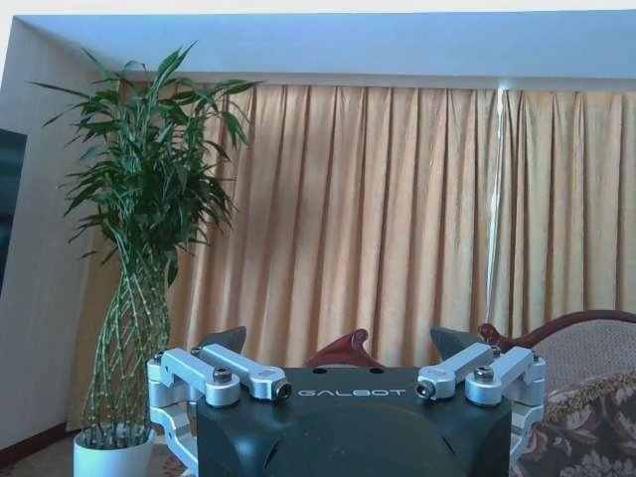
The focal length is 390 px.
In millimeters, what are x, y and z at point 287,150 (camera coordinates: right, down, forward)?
(-205, -595, 2496)

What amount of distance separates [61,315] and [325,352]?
1701mm

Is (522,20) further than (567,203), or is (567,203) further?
(567,203)

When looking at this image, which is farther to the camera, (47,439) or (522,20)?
(47,439)

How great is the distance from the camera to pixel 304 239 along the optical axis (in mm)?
2426

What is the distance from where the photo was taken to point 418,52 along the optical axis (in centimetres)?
197.5

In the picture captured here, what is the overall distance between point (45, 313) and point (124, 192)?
1202 millimetres

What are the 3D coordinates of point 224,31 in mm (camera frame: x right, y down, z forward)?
(-472, -1047, 1914)

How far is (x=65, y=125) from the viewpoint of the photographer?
7.473ft

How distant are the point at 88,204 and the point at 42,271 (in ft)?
1.645

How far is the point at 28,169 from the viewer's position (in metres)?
2.067

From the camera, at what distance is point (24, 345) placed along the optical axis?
2.128 meters

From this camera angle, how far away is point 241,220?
8.144 ft

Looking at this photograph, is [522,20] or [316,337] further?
[316,337]

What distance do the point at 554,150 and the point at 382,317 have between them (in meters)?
1.435

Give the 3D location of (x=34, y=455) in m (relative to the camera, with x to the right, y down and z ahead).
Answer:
(-1.608, 1.195, 2.187)

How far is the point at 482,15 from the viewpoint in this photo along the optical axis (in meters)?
1.643

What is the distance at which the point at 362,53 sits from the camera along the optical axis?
6.651 ft

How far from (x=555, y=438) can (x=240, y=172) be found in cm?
210.6

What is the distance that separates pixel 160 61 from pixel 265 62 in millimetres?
609

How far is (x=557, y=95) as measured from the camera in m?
2.354
